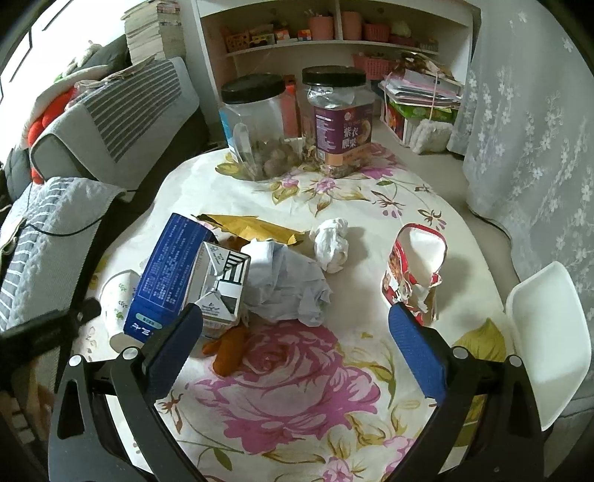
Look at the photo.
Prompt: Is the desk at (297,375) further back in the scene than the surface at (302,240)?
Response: no

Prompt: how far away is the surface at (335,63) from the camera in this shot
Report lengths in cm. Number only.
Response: 85.8

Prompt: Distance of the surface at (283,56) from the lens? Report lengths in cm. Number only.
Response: 81.6

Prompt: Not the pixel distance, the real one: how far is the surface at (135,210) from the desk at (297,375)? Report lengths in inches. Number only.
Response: 21.2

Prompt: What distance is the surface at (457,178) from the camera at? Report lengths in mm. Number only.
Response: 693

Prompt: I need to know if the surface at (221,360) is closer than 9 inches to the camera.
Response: yes

